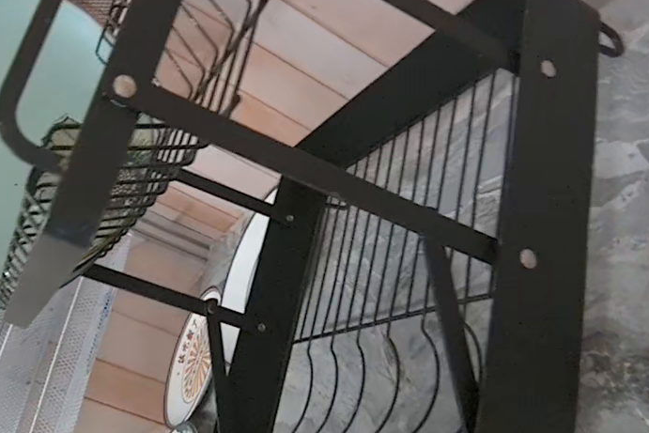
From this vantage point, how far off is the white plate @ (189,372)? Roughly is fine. 0.85m
